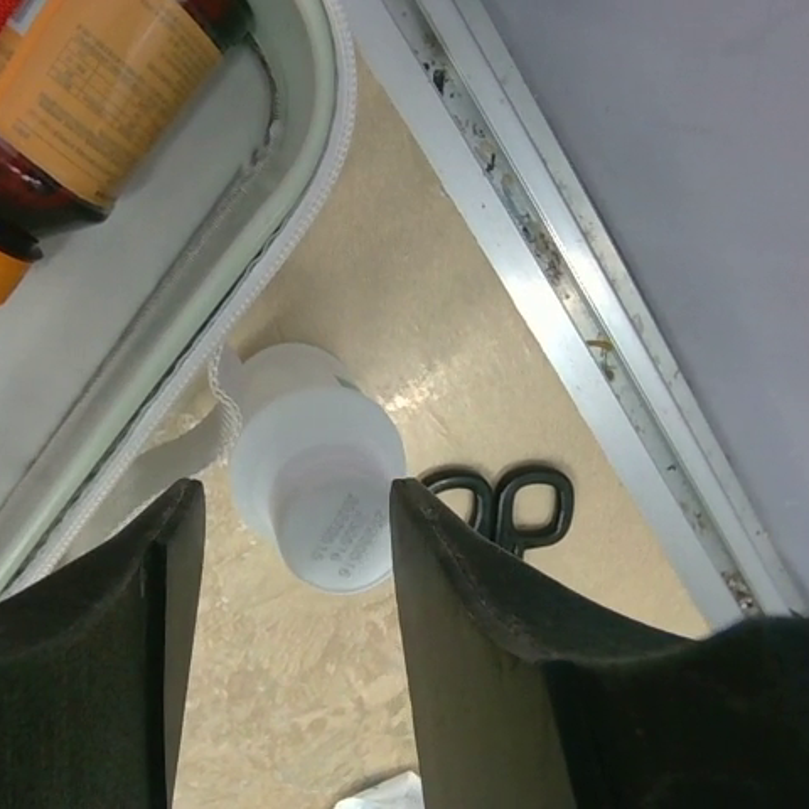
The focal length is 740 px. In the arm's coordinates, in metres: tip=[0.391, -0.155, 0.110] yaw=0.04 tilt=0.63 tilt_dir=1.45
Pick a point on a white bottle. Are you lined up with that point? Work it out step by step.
White bottle: pixel (321, 486)
Going straight down, the gripper lands at: (294, 479)
Gap right in the image: about 0.005 m
Gap up in the image: about 0.000 m
Image right, in the arm's axes = (cos(yaw), sin(yaw)) = (cos(0.04), sin(0.04)) = (0.999, 0.040)
Image up, in the arm's axes = (-sin(yaw), cos(yaw)) = (-0.040, 0.999)
Move = gap right * image right + gap up * image up = 0.005 * (0.999, 0.040) + 0.000 * (-0.040, 0.999) = (0.005, 0.000) m
New position = tip + move = (0.391, -0.155) + (0.005, 0.000) = (0.396, -0.155) m
Length of the move = sqrt(0.005^2 + 0.000^2) = 0.005 m
Lined up (within 0.02 m)? 0.005 < 0.02, so yes
